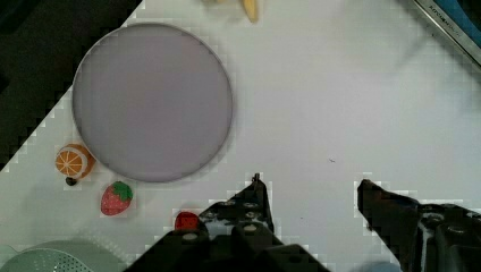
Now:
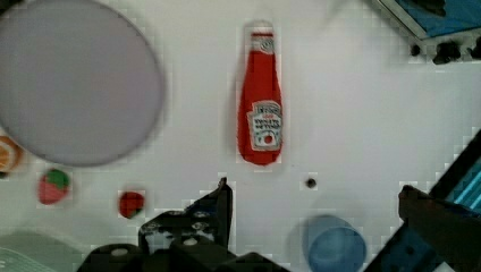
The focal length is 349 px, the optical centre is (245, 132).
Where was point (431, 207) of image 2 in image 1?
on the gripper
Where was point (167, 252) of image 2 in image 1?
on the gripper
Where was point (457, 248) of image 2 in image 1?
on the gripper
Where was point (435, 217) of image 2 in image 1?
on the gripper
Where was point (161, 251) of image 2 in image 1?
on the gripper
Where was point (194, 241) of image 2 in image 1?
on the gripper
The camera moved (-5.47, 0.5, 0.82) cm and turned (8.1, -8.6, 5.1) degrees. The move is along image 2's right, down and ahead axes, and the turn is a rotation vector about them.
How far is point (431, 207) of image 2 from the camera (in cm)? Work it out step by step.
Same point in image 1: it moves with the camera, so can't triangulate
Depth by eye ≈ 14.2 cm
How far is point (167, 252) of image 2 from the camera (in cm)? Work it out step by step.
Same point in image 1: it moves with the camera, so can't triangulate
Depth by eye ≈ 10.4 cm
